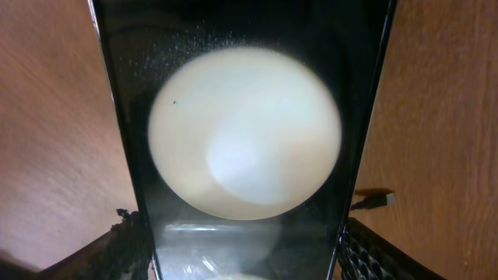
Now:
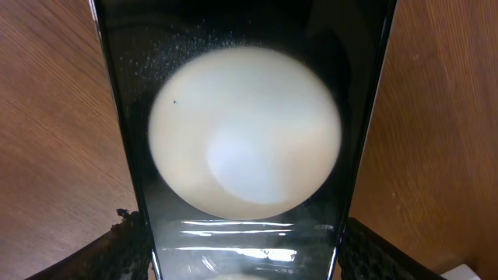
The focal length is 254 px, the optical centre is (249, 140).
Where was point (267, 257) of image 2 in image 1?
moved
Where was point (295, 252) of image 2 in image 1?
moved
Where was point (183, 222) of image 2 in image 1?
moved
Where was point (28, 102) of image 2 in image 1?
[78, 93]
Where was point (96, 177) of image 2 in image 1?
hidden
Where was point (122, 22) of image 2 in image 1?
on the gripper
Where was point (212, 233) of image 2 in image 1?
moved
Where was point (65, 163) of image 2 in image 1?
[112, 165]
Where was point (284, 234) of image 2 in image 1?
moved
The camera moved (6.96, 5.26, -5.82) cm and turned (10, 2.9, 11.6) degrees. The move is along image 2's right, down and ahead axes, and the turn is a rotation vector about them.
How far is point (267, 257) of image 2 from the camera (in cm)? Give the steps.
Match in image 1: it moved, so can't triangulate
Depth ≈ 9.4 cm
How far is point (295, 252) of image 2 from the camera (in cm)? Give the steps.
Match in image 1: it moved, so can't triangulate
Depth ≈ 9.3 cm
